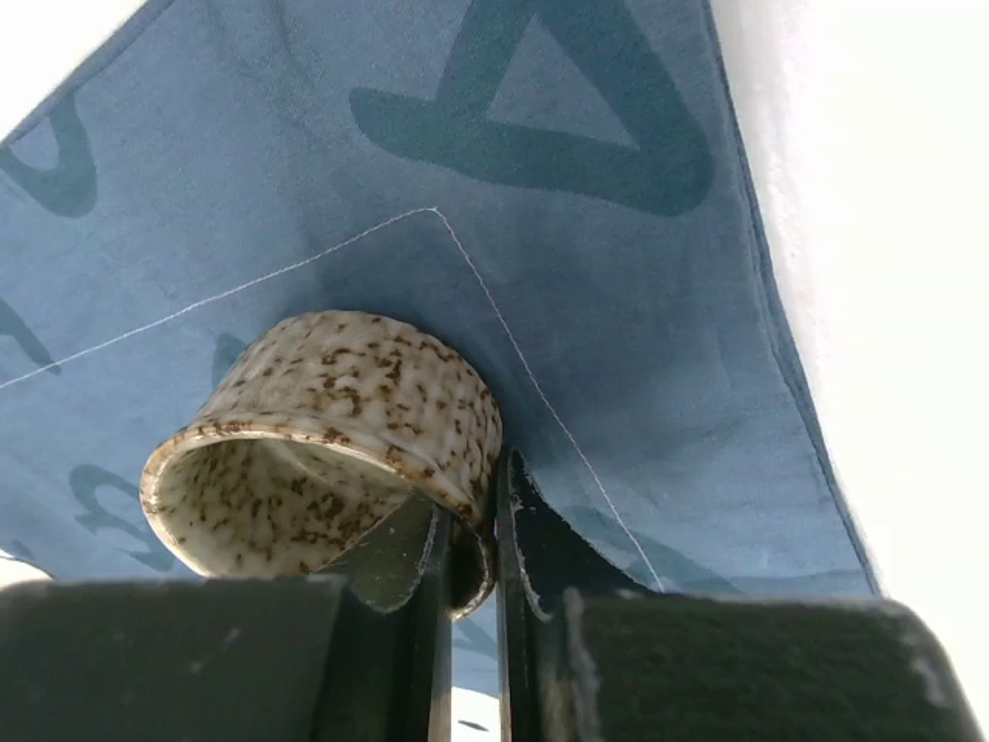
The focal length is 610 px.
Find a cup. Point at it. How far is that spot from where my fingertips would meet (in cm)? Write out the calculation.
Where the fingertips would meet: pixel (479, 458), depth ≈ 14.9 cm
Cup: pixel (348, 416), depth ≈ 10.4 cm
Forward = object depth - fingertip depth = 10.4 - 14.9 = -4.5 cm
Right of the fingertips ≈ -2.1 cm
Down from the fingertips ≈ -1.3 cm
Distance = √(forward² + right² + down²) = √((-4.5)² + (-2.1)² + (-1.3)²) = 5.1 cm
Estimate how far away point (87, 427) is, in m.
0.218
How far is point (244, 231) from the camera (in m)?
0.129
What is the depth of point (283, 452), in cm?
15.0
